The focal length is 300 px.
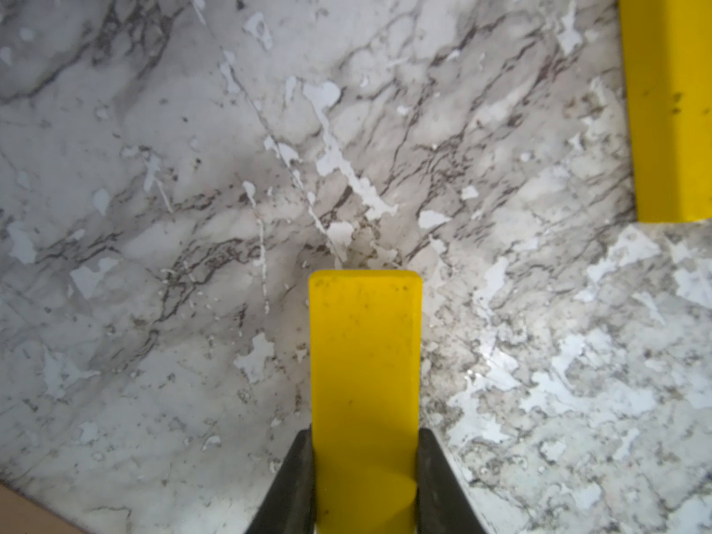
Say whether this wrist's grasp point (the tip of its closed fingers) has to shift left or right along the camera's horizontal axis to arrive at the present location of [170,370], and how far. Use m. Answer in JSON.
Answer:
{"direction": "left", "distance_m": 0.064}

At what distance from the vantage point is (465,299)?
99 mm

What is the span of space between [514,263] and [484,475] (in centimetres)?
7.3

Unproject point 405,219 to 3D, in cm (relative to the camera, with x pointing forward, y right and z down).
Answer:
(9.6, 1.6, -1.4)

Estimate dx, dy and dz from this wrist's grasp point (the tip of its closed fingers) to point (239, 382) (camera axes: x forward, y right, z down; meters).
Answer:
(0.009, -0.041, -0.014)

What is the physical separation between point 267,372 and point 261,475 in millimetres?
37

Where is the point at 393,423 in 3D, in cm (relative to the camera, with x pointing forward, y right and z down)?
(7.7, 1.0, 3.8)

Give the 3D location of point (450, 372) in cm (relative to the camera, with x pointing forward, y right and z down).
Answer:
(10.2, 3.2, 3.4)

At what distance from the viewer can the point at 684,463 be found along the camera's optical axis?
0.346 ft

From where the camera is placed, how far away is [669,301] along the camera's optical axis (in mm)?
98

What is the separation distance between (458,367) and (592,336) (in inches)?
1.79

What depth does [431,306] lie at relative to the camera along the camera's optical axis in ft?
0.33

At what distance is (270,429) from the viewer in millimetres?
105

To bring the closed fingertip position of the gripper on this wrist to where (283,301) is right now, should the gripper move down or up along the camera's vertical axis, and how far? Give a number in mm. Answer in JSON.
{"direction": "up", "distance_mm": 41}

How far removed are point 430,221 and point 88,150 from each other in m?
0.11

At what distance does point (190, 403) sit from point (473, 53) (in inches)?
5.54

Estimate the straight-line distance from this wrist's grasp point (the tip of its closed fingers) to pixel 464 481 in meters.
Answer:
0.05

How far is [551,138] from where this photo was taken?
9.3cm

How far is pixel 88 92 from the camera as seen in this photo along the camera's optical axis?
0.09 meters

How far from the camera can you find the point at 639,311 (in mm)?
99

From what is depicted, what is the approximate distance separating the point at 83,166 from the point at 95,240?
2.2 cm

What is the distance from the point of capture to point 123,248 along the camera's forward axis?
3.86 inches
